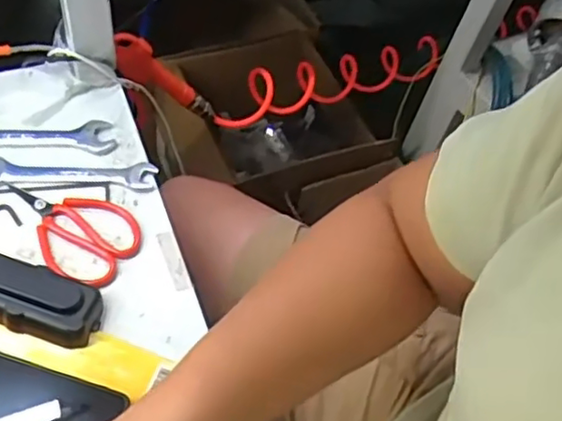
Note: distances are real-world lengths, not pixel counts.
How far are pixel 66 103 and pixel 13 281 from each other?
20.7 cm

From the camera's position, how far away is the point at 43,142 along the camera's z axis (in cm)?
57.2

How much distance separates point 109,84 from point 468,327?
16.95 inches

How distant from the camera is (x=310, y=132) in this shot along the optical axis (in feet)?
4.224

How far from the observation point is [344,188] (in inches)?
41.94

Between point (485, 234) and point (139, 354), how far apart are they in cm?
26.9

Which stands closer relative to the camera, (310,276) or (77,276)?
(310,276)

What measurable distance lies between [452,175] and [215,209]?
0.356 metres

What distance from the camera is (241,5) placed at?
1371 millimetres

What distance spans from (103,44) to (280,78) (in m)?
0.630

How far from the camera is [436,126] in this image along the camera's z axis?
1.122 meters

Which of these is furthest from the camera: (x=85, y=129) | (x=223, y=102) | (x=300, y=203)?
(x=223, y=102)

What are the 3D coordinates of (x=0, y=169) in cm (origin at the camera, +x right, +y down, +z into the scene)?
(-25.1, -3.7, 55.5)

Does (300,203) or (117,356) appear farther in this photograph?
(300,203)

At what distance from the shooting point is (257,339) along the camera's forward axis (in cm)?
33.9

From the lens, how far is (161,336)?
49.6cm

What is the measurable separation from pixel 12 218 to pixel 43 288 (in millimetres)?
91

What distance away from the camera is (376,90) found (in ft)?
3.551

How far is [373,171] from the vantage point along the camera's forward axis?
107.3 centimetres

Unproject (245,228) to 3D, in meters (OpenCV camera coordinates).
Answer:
(-0.038, 0.019, 0.678)

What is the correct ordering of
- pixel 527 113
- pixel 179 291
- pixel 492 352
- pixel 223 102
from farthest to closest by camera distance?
pixel 223 102, pixel 179 291, pixel 527 113, pixel 492 352

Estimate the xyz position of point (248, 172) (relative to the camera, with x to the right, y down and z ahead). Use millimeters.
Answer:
(-62, -71, 1202)

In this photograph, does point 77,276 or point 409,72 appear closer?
point 77,276
